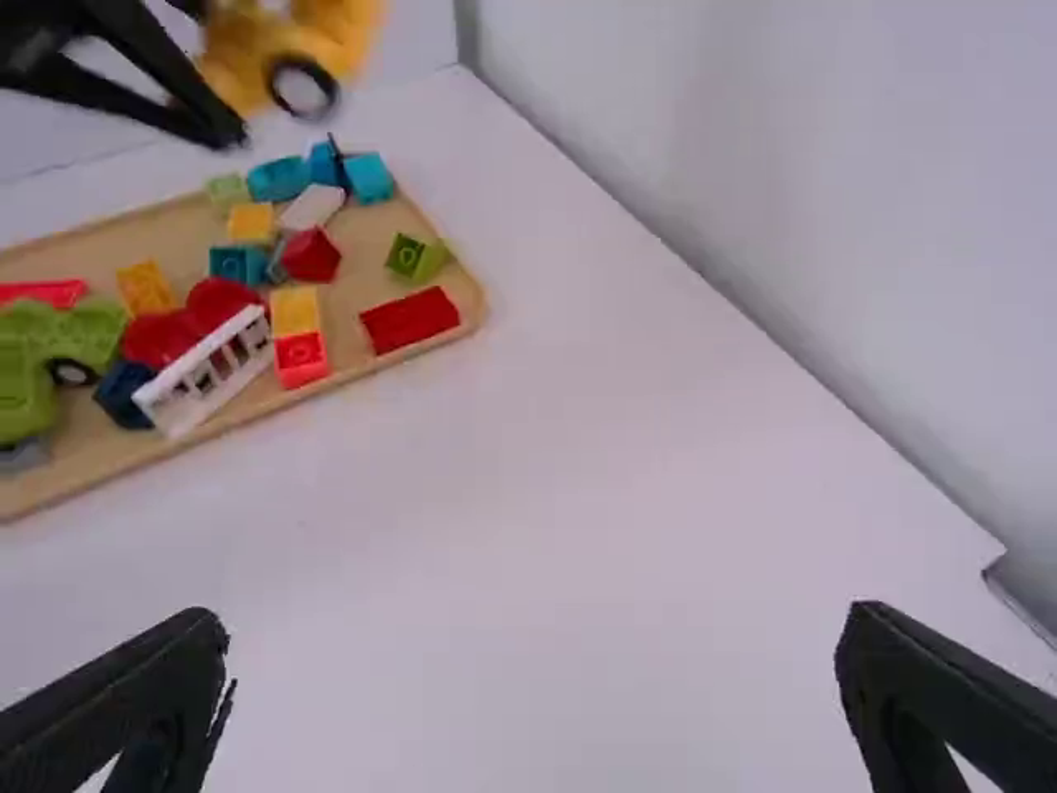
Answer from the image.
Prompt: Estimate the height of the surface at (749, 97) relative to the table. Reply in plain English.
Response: Its height is 131 millimeters.

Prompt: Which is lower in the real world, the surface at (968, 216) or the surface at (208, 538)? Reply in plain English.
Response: The surface at (208, 538) is lower.

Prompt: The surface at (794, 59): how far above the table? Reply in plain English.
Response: It's 166 millimeters up.

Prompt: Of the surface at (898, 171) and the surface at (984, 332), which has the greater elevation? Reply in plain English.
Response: It's the surface at (898, 171).

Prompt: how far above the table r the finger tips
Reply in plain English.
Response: The drop is 251 millimeters.

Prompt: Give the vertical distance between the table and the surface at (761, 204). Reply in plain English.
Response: Its height is 68 millimeters.

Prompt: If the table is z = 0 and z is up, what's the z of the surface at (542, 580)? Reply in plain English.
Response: Its height is 0 millimeters.

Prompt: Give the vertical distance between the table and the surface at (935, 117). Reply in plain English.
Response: It's 174 millimeters up.

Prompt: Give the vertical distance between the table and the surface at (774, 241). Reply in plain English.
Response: Its height is 48 millimeters.

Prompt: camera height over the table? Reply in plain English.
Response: It's 347 millimeters up.

